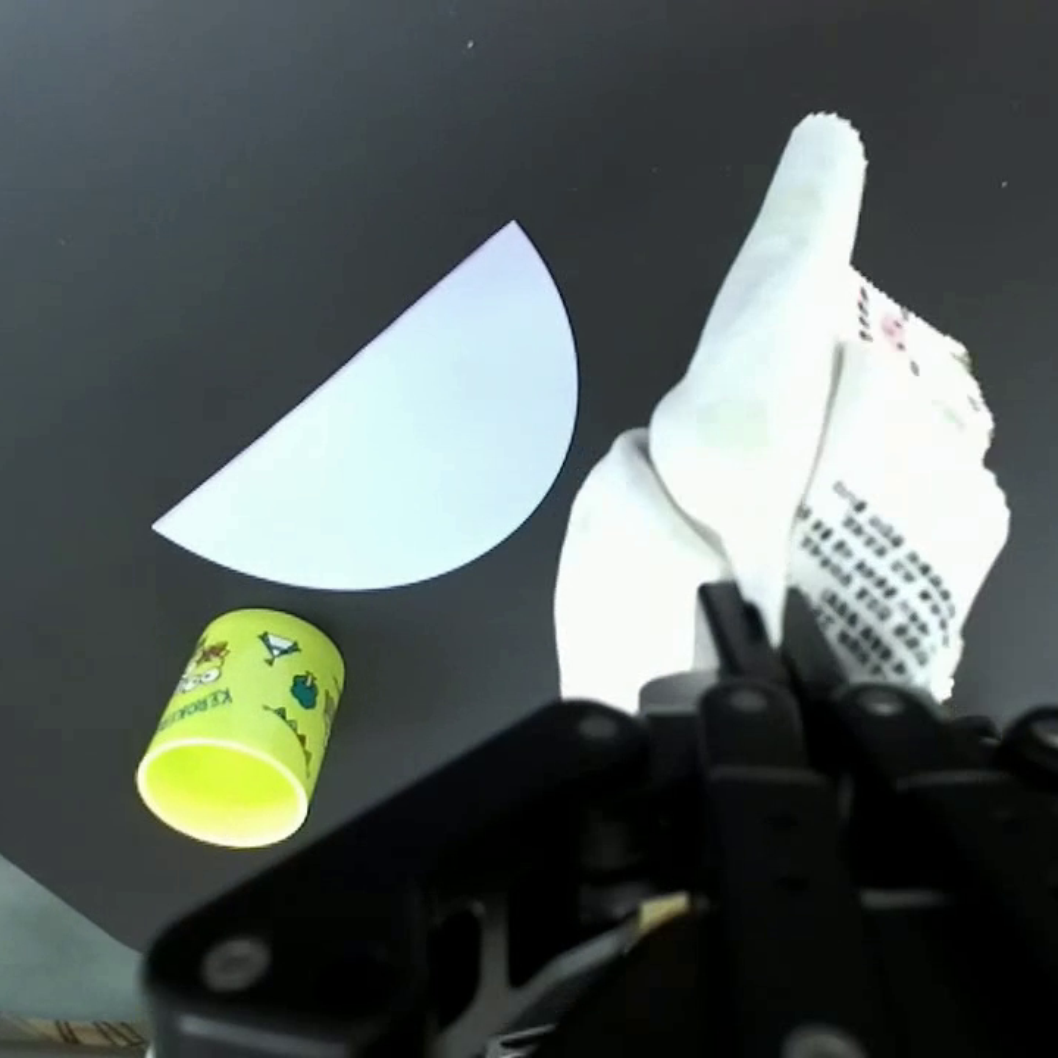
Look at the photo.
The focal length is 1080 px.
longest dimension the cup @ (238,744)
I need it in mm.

Approximately 128 mm.

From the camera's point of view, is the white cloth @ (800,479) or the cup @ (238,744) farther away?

My answer is the cup.

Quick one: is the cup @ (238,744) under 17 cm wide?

yes

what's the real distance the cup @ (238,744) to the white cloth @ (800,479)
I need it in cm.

About 42.5 cm apart.

